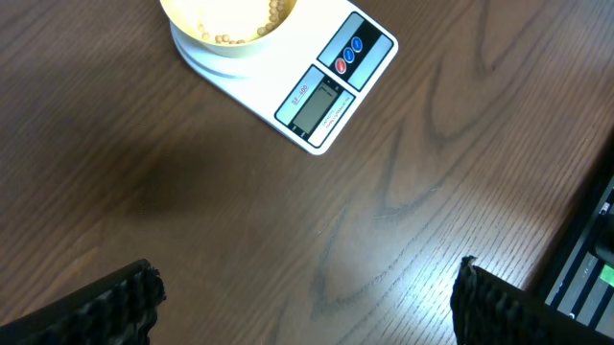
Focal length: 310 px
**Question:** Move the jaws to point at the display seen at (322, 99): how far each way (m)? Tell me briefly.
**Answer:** 0.013 metres right and 0.001 metres up in the gripper's frame.

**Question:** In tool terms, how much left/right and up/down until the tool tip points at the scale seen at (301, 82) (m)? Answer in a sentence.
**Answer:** Shift 0.008 metres left and 0.016 metres up.

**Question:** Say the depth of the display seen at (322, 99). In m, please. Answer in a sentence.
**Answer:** The depth is 0.312 metres.

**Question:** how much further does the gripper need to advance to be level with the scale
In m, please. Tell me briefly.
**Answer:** 0.247 metres or so.

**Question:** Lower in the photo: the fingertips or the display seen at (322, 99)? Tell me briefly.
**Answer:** The fingertips are lower in the photo.

